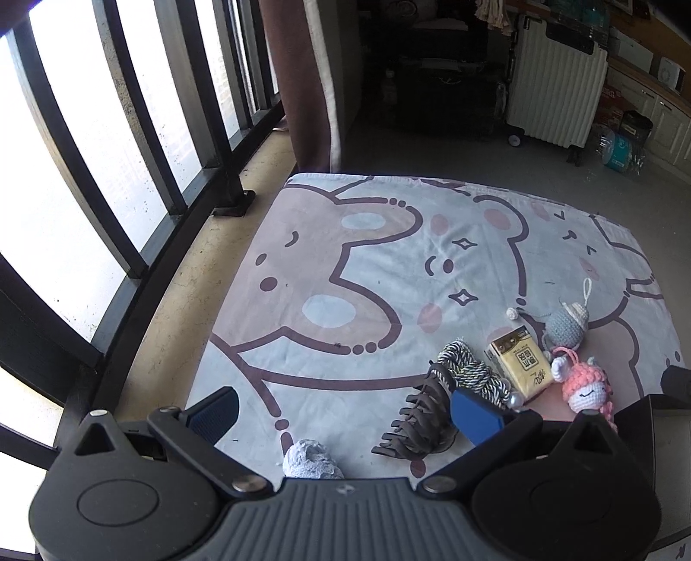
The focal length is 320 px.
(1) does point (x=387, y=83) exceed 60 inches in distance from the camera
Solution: No.
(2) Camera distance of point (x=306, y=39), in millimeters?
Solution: 377 millimeters.
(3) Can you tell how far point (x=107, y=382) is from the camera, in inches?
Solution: 12.0 inches.
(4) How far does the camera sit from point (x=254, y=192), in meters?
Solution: 0.641 meters.
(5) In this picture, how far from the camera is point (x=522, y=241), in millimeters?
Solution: 442 millimeters.
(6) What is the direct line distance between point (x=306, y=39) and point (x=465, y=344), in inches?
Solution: 20.4 inches.
